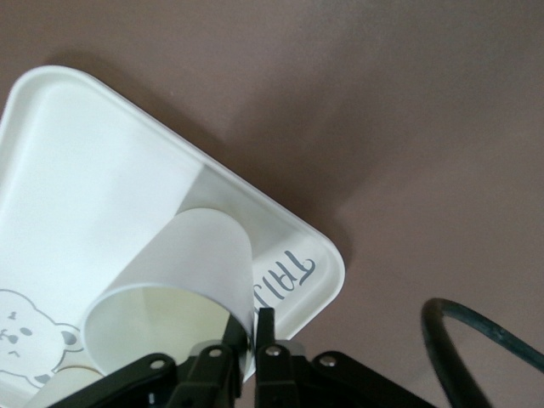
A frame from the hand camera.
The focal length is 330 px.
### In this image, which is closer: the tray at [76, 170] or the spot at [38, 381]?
The tray at [76, 170].

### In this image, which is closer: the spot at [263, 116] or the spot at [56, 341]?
The spot at [263, 116].

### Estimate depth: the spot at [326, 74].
Approx. 17.2 cm.

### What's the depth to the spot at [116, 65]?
Approx. 17.6 cm.

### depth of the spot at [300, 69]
Approx. 17.1 cm.

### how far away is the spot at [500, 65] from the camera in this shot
Approx. 16.5 cm.

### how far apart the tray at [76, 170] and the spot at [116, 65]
Approx. 6.8 cm.

